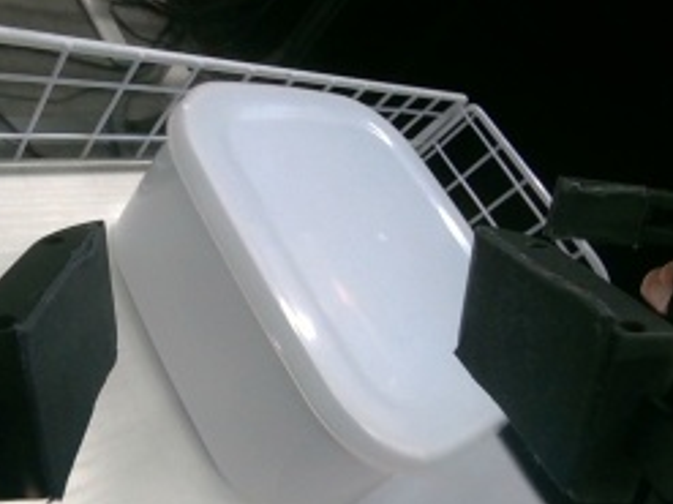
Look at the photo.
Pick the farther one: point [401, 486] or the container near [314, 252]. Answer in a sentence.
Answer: Point [401, 486] is the more distant one.
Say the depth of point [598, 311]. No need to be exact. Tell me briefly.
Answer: About 8 centimetres from the camera.
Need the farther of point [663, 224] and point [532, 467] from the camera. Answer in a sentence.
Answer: The more distant is point [532, 467].
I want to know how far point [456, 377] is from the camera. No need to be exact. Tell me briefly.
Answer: 35 centimetres, roughly.
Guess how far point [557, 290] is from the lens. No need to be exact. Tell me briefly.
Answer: Roughly 9 centimetres.
